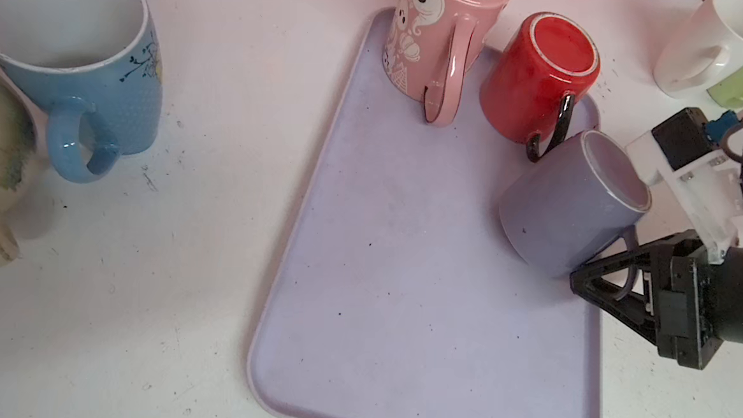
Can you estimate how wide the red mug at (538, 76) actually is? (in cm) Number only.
8.0
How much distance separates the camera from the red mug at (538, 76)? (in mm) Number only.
377
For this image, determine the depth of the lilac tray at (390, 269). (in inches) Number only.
13.5
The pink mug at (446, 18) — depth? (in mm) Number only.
342
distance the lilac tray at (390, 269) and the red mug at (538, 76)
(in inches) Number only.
8.0
